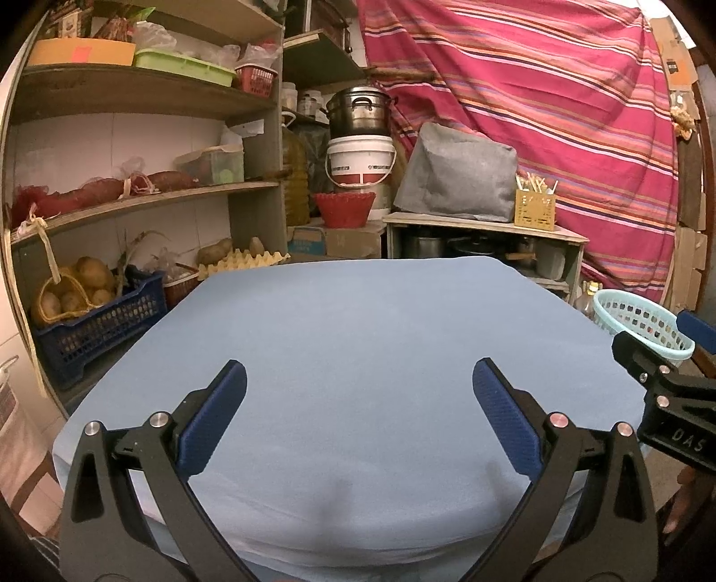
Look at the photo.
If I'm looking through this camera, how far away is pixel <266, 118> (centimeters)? Looks like 82.2 centimeters.
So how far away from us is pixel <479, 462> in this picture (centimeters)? 16.3 centimeters from the camera.
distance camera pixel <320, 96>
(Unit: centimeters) Somewhere near 118.8 centimeters.
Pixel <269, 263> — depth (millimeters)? Pixel <269, 263> sits about 880 millimeters away.
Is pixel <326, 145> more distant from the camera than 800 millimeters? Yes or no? yes
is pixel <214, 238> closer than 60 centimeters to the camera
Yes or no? no
